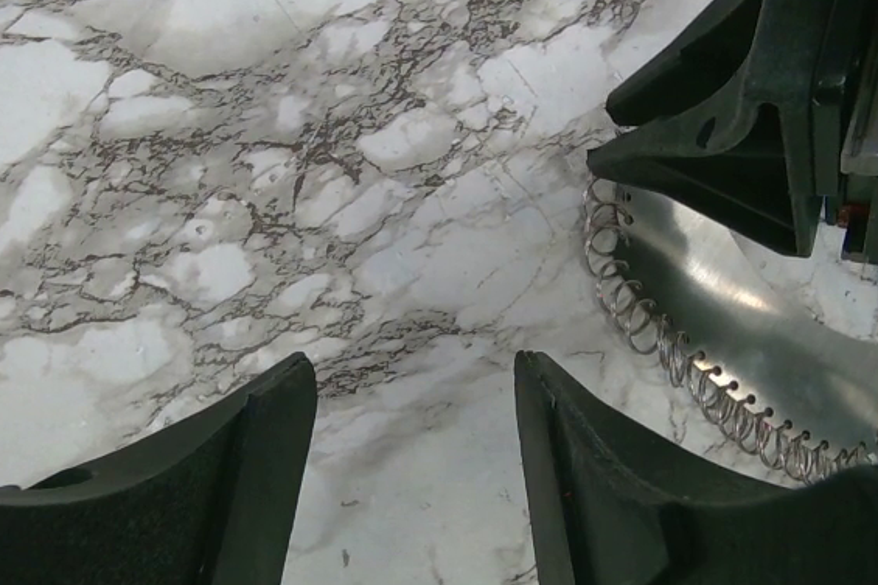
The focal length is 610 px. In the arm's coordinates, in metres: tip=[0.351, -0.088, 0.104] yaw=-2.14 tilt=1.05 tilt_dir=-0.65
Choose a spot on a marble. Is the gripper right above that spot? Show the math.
Marble: pixel (246, 137)
Going straight down, the gripper lands at: (393, 375)
Gap right in the image ≈ -0.059 m
Gap up in the image ≈ 0.092 m
Image right, in the arm's axes = (cos(yaw), sin(yaw)) = (cos(-2.14), sin(-2.14)) = (-0.539, -0.842)
Image up, in the arm's axes = (-sin(yaw), cos(yaw)) = (0.842, -0.539)
Move = gap right × image right + gap up × image up = -0.059 × (-0.539, -0.842) + 0.092 × (0.842, -0.539) = (0.109, 0.000) m
Target = tip + move = (0.351, -0.088) + (0.109, 0.000) = (0.460, -0.088) m
Length of the move = √(0.109² + 0.000²) = 0.109 m
Lined up (within 0.02 m)? 0.109 ≥ 0.02, so no
